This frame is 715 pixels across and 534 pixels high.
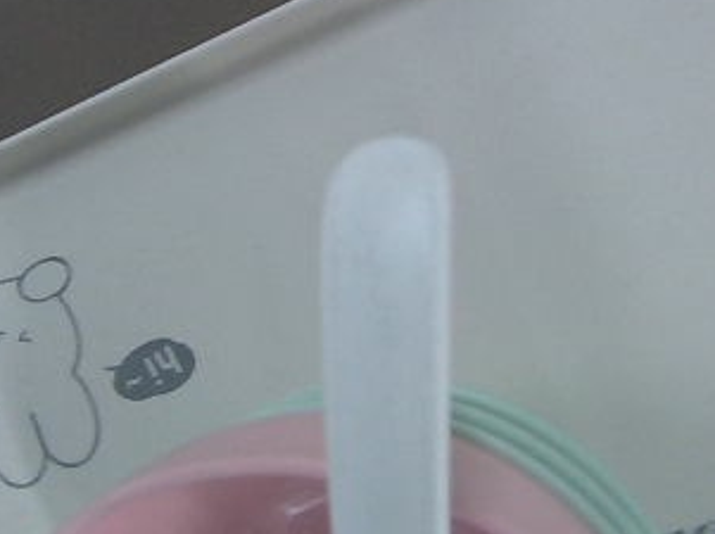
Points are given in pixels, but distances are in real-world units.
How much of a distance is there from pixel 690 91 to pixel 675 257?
0.042 m

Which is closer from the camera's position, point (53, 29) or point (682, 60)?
point (682, 60)

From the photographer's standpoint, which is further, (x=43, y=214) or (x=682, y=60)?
(x=43, y=214)

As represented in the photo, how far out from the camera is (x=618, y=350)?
0.289 m

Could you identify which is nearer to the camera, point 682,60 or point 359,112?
point 682,60

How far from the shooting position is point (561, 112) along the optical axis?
288 millimetres

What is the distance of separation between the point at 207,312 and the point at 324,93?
2.84 inches

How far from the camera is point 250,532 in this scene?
0.255 metres

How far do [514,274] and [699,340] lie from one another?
0.049 meters

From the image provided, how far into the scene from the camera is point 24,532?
0.342 metres

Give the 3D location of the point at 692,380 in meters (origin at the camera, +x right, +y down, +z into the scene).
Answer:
(0.085, 0.029, 0.284)

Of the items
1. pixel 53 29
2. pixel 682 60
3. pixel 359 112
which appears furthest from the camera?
pixel 53 29

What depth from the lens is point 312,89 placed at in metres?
0.306

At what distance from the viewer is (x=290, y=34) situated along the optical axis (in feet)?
1.002

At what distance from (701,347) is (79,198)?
0.597 ft

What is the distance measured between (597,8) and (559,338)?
0.285ft

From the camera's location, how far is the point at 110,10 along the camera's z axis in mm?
323

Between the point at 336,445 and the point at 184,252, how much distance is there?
127 mm

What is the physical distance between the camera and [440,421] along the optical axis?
0.709 feet

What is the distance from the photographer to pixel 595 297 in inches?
11.39

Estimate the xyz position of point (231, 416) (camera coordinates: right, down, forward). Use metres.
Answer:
(-0.037, 0.043, 0.320)

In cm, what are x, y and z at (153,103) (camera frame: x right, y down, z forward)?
(-6.0, -4.8, 31.9)

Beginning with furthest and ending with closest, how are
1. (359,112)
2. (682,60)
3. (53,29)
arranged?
(53,29)
(359,112)
(682,60)
